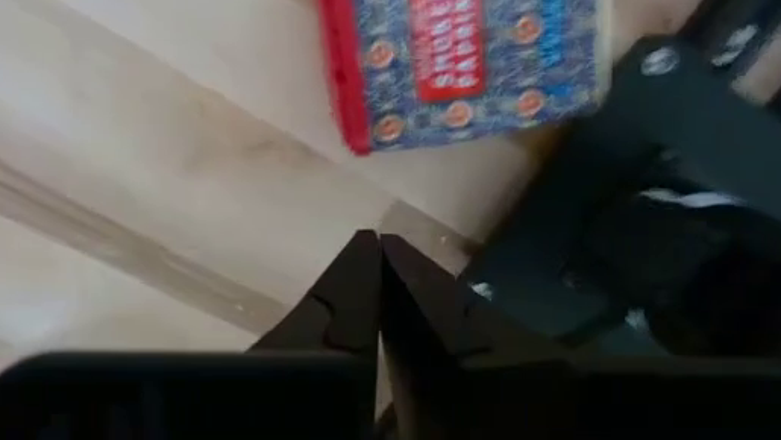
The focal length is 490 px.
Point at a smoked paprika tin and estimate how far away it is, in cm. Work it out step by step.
Location: (463, 2)
Edge pixels: (325, 49), (609, 6)
Span in the image = √((609 - 325)² + (49 - 6)²) = 287 px
True span ≈ 8.6 cm
Depth = focal length × true span / span in the image = 490 × 8.6 / 287 = 14.7 cm
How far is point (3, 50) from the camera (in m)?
0.179
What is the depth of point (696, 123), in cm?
18.3
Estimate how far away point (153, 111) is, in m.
0.190
